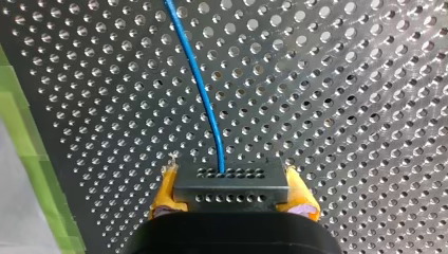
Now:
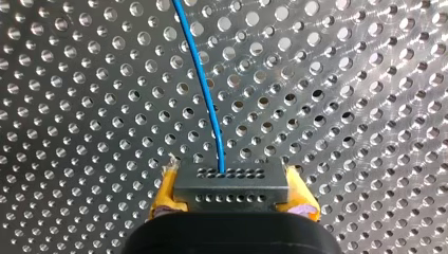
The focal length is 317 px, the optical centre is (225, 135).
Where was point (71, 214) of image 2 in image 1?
[148, 202]
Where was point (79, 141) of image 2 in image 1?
[159, 149]
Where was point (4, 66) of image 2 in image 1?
[103, 92]
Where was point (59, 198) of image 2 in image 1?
[139, 190]
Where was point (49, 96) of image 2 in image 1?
[137, 115]
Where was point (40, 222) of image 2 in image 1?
[122, 208]
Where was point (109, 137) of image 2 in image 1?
[182, 146]
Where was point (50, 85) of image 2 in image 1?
[139, 107]
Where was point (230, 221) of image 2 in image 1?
on the gripper
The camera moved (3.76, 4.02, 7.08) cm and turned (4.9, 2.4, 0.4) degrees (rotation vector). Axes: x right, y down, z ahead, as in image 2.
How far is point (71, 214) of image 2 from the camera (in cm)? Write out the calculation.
In image 1: (148, 202)
Lens distortion: small
Corrected for the turn = (148, 202) rotated by (-4.9, -2.4, -0.4) degrees = (132, 232)
Shift in x = 132 − 71 = 61 px
Pixels from centre = 132 − 225 = -93 px
Depth = (focal length × move right − pixels from centre × move ahead) / shift = (317 × 3.76 − (-93) × 7.08) / 61 = (1191.92 − (-658.44)) / 61 = 1850.36 / 61 = 30.3 cm
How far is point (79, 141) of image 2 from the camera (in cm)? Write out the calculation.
In image 1: (159, 149)
Lens distortion: small
Corrected for the turn = (159, 149) rotated by (-4.9, -2.4, -0.4) degrees = (145, 177)
Shift in x = 145 − 79 = 66 px
Pixels from centre = 145 − 225 = -80 px
Depth = (focal length × move right − pixels from centre × move ahead) / shift = (317 × 3.76 − (-80) × 7.08) / 66 = (1191.92 − (-566.4)) / 66 = 1758.32 / 66 = 26.6 cm
